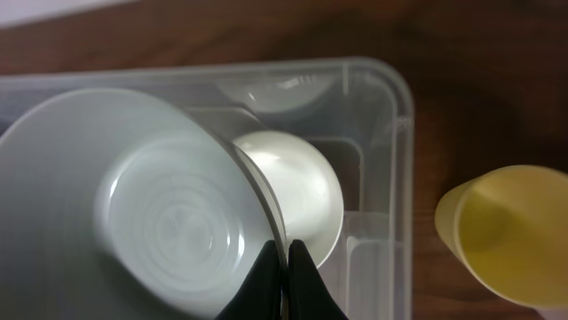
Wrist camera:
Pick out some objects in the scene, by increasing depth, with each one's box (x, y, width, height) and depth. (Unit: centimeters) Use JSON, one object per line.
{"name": "yellow cup", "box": [435, 165, 133, 143], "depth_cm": 21.6}
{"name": "white bowl", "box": [233, 132, 110, 136], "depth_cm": 22.5}
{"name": "clear plastic bin", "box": [0, 58, 414, 262], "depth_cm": 27.4}

